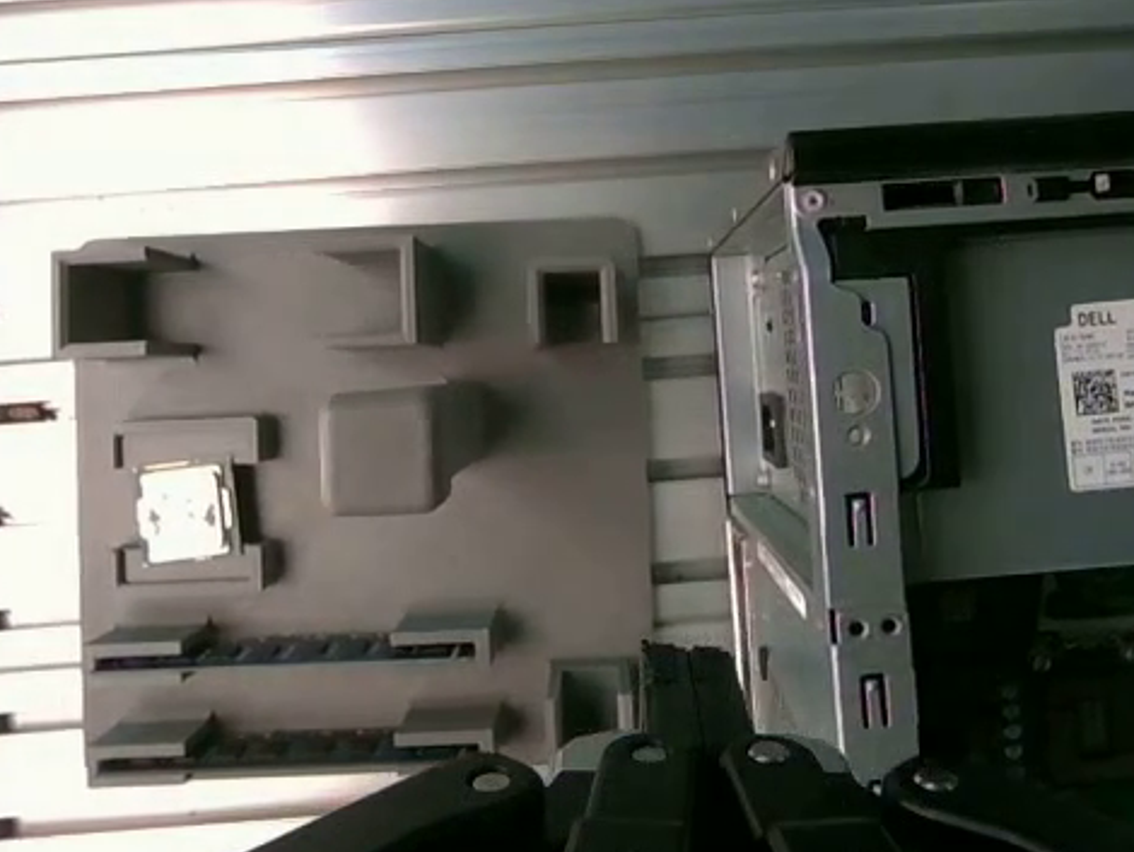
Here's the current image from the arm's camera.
If the camera had to face the cpu squarely, which way would it rotate, right or left? Answer: Left
If you cut the photo in half but wanted to keep the cpu, which half would you throw away, right or left? Answer: Right
